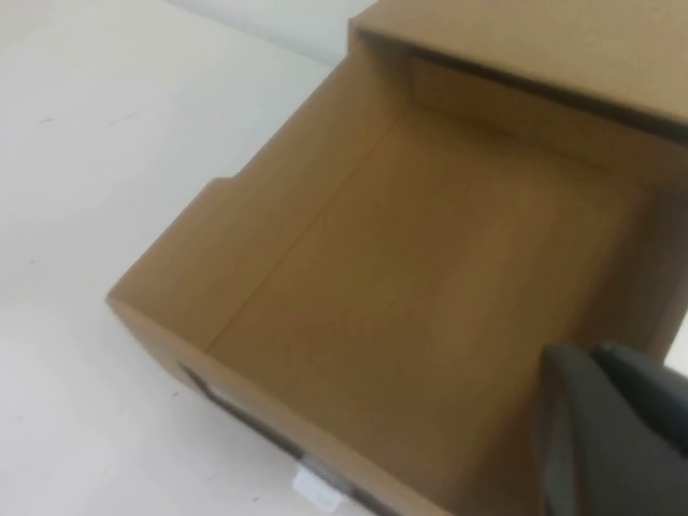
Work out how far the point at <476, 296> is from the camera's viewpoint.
approximately 48.6 centimetres
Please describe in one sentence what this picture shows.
The picture shows an open, apparently empty brown cardboard box against a pale surface, with a dark grey part of the gripper visible at the lower right.
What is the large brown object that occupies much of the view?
A cardboard box
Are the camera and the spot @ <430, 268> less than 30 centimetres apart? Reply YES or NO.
NO
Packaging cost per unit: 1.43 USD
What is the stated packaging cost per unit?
1.43 USD
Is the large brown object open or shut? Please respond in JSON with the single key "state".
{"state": "open"}
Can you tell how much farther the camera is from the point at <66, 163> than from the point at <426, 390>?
approximately 29.3 centimetres
